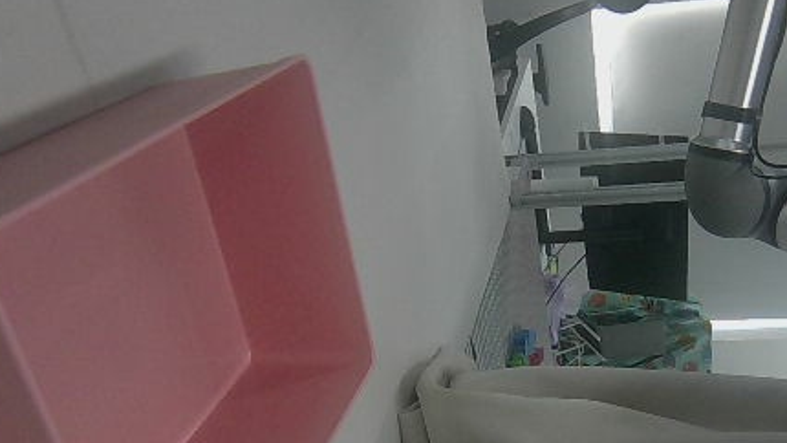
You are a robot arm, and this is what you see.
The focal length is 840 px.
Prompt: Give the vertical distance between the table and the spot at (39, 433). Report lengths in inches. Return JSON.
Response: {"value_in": 3.8}

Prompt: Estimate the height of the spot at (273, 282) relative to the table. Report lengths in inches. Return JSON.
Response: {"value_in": 1.4}

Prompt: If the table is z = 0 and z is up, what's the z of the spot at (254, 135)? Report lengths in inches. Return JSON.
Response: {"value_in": 2.1}

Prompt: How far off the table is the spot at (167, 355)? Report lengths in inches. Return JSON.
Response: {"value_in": 0.0}

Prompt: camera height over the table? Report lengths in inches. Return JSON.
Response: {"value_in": 13.0}

